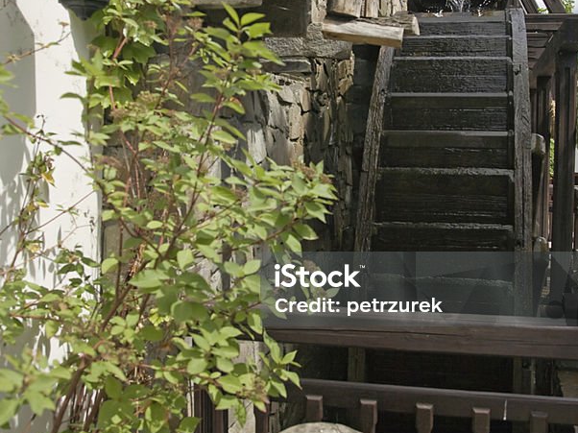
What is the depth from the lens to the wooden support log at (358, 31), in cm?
270.1
